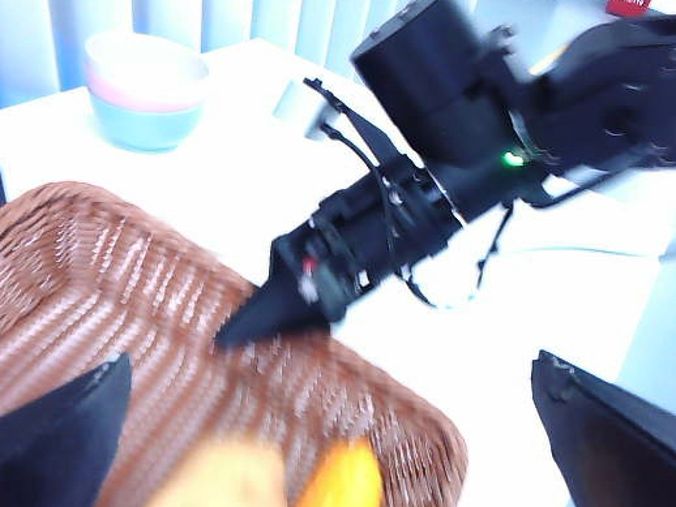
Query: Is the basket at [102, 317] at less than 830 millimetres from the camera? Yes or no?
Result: Yes.
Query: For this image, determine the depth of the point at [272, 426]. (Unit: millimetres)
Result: 405
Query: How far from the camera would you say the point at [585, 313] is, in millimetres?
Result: 662
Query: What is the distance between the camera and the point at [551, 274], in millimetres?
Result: 707
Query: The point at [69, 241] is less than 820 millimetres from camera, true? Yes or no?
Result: Yes.
